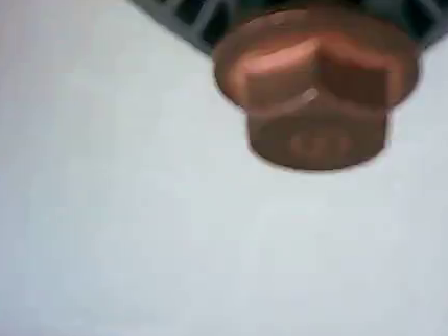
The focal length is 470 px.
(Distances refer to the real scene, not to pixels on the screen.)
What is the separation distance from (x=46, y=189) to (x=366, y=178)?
200 mm

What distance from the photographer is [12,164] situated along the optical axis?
0.246 metres

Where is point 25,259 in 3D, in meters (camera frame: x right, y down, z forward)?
(-0.103, 0.048, 0.240)

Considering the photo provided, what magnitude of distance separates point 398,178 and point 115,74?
193mm

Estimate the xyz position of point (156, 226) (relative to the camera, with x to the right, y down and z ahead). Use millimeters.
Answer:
(-39, 33, 267)

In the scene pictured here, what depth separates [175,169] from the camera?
0.910 ft

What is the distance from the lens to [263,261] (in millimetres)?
286

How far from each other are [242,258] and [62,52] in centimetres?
15.9

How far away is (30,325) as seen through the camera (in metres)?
0.236

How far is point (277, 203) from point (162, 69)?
108 millimetres

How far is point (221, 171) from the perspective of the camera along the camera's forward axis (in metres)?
0.287

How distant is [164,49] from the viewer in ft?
0.939

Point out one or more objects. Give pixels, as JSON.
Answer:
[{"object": "bolt", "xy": [316, 90]}]

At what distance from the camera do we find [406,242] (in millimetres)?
320

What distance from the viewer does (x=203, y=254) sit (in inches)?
10.78
